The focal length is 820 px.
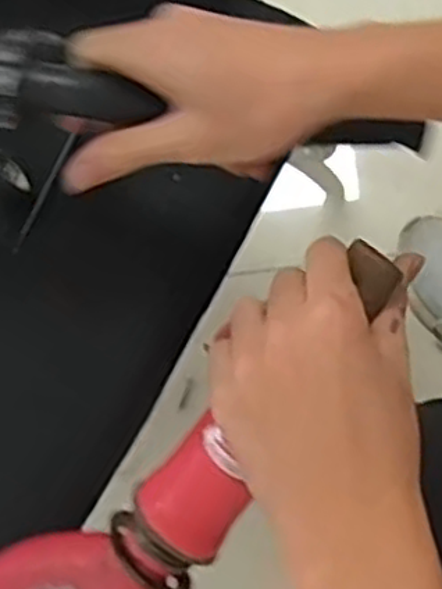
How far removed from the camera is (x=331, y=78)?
0.345 meters

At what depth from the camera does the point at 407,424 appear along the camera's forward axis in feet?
1.138

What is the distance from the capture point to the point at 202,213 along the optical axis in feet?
1.724

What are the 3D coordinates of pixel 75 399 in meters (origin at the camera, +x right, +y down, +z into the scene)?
(-0.085, 0.060, 0.537)

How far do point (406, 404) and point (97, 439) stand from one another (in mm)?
238

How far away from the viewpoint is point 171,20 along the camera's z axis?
0.359 metres

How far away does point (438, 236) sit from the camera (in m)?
0.880

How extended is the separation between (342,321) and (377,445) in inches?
1.92

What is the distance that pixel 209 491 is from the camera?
1.317 ft

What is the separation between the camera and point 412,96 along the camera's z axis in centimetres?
34.3

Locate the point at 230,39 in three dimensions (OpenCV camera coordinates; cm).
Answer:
(0.3, -11.2, 35.3)

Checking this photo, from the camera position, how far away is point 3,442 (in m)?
0.541

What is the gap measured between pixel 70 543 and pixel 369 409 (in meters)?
0.171

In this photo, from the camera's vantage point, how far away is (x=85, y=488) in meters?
0.531

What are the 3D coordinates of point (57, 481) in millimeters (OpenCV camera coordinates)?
(-93, 106, 535)

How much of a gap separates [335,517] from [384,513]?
1.9 cm
